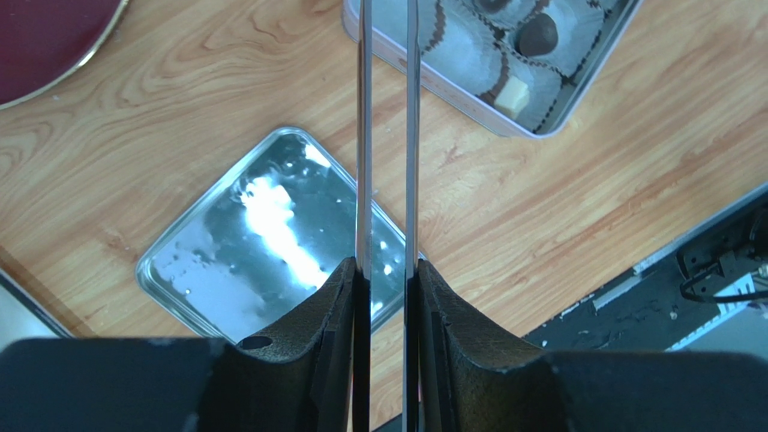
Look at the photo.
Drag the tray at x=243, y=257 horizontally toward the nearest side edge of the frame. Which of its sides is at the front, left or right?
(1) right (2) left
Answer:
(2)
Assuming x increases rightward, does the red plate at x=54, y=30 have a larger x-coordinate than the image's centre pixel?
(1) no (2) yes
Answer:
(1)
